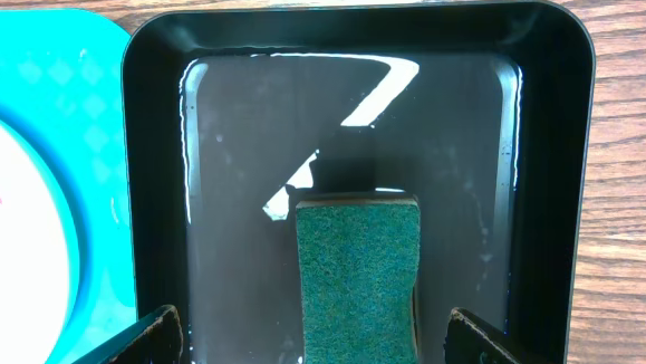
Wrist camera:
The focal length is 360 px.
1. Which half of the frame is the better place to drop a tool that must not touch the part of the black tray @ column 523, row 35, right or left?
Left
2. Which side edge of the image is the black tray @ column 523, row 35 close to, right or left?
Right
